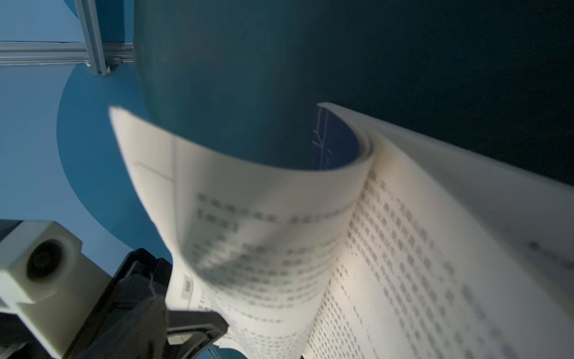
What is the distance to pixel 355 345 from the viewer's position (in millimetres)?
135

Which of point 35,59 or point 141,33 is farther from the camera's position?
point 35,59

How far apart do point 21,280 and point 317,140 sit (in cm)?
16.3

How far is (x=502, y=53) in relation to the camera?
0.073m

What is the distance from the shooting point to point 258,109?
0.181m

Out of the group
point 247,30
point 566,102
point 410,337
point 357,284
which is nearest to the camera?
point 566,102

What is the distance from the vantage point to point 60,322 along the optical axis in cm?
13.9

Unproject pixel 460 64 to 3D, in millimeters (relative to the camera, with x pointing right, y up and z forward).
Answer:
(54, 34, 81)

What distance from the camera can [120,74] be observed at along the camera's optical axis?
63.5 cm

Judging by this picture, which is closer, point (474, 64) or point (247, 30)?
point (474, 64)

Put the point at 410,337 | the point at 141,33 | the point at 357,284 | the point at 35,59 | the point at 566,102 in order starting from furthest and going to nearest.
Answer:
the point at 35,59, the point at 141,33, the point at 357,284, the point at 410,337, the point at 566,102

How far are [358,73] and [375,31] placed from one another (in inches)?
0.62

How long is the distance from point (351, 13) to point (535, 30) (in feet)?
0.202

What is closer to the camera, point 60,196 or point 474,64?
point 474,64

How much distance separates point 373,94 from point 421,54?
2.1cm

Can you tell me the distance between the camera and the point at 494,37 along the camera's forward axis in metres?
0.073

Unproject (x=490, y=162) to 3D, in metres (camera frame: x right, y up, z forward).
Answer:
(0.060, 0.005, 0.077)

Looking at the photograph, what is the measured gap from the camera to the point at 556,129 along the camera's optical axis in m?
0.068

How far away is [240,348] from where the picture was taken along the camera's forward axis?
17.2 centimetres

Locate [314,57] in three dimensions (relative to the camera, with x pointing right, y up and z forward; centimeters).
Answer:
(1.3, 5.8, 12.8)

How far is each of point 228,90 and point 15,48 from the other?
660 millimetres

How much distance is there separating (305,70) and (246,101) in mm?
71

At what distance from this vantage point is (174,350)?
0.165 metres
